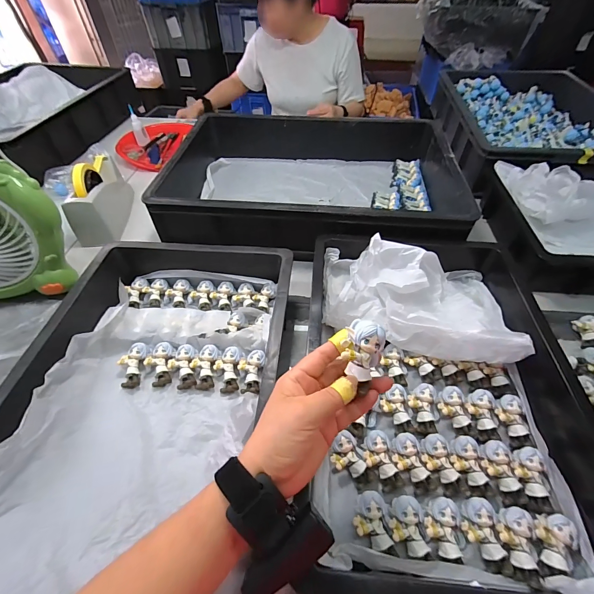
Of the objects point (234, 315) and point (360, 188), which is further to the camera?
point (360, 188)

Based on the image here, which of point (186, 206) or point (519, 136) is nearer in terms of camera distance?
point (186, 206)

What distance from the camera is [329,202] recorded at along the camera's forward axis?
72.5 centimetres

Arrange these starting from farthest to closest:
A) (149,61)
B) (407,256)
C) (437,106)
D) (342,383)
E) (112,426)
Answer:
(149,61) > (437,106) > (407,256) > (112,426) > (342,383)

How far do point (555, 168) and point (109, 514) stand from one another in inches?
35.75

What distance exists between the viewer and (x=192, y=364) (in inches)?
17.06

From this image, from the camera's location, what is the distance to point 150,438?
0.382 metres

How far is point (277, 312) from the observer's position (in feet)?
1.347

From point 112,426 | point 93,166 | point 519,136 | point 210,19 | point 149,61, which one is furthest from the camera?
point 149,61

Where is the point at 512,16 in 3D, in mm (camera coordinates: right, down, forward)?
(990, -1292, 1427)

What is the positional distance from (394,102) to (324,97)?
3.546 feet

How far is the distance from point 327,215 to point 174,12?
2131mm

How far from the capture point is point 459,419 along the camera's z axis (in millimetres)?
389

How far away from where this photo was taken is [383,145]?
796 mm

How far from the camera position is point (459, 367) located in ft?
1.420

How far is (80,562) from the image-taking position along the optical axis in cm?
27.5

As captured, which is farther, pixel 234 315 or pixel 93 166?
pixel 93 166

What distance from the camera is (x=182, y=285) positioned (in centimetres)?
52.2

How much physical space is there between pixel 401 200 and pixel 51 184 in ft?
2.727

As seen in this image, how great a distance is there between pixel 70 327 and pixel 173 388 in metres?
0.160

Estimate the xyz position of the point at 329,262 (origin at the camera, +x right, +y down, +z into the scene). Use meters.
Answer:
(0.055, -0.058, 0.525)

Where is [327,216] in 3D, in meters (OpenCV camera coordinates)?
(0.052, -0.136, 0.524)

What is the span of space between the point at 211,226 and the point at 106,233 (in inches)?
9.32
